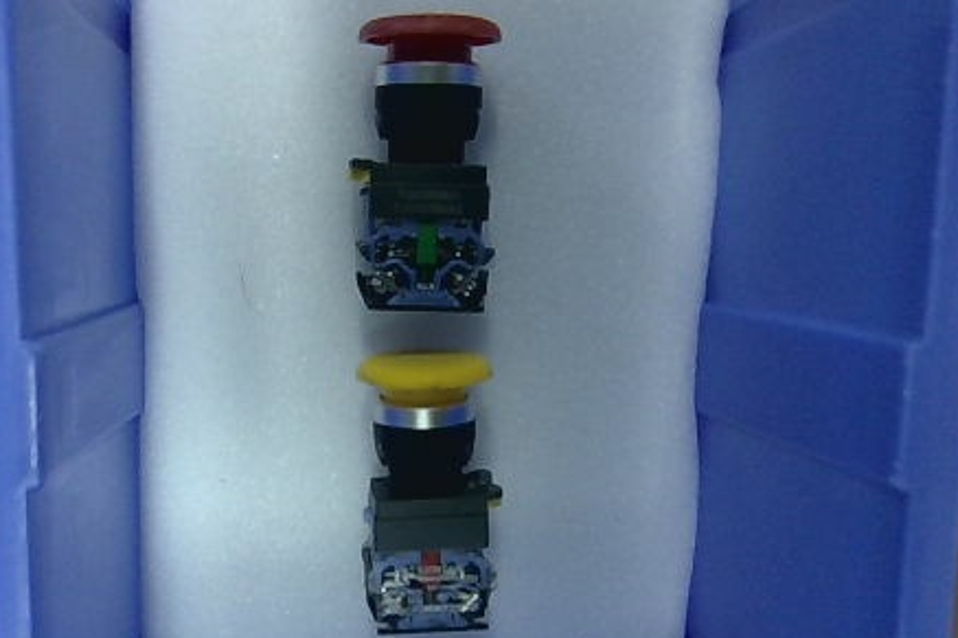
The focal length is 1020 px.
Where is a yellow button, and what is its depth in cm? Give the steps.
Position in the image: (415, 380)
Opposite edges: (362, 380), (485, 380)
Size in the image = 485 - 362 = 123 px
Actual size ≈ 3.4 cm
Depth = focal length · actual size / size in the image = 1020 · 3.4 / 123 = 28.2 cm
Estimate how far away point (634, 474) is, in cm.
31.9
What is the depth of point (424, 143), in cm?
27.5
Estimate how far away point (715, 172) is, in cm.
30.3
